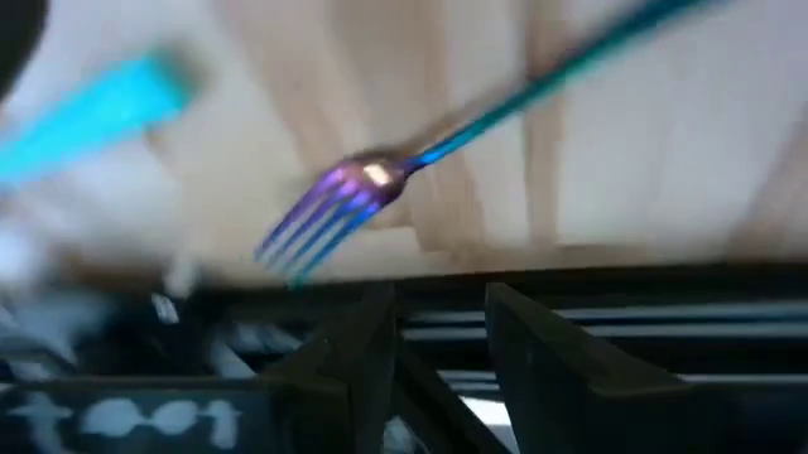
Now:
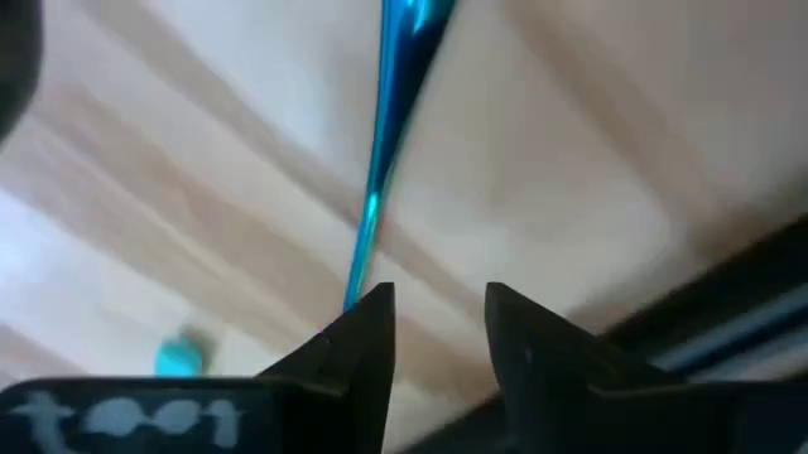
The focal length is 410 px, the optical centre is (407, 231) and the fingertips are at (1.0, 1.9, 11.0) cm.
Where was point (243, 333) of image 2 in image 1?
[250, 79]
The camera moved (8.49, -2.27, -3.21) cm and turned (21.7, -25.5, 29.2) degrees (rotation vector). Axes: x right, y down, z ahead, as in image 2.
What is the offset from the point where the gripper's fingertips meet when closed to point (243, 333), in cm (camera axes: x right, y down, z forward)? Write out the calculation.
Match in image 1: (250, 79)
Lens distortion: small
Without the rotation = (250, 79) rotated by (-21.7, 25.5, -29.2) degrees = (426, 283)
Disparity in x = 426 − 243 = 183 px
Pixels from centre = 426 − 407 = 19 px
Depth = (focal length × move right − pixels from centre × move ahead) / disparity = (410 × 8.49 − 19 × (-3.21)) / 183 = (3480.9 − (-60.99)) / 183 = 3541.89 / 183 = 19.4 cm
Right of the camera = (x − centre x) × depth / focal length = (243 − 407) × 19.4 / 410 = -7.8 cm
Down from the camera = (y − centre y) × depth / focal length = (333 − 231) × 19.4 / 410 = 4.8 cm
Offset = (right, down, depth) − fingertips = (-7.8, 4.8, 19.4) − (1.0, 1.9, 11.0) = (-8.8, 2.9, 8.4) cm
Is that point where the fingertips would close? no
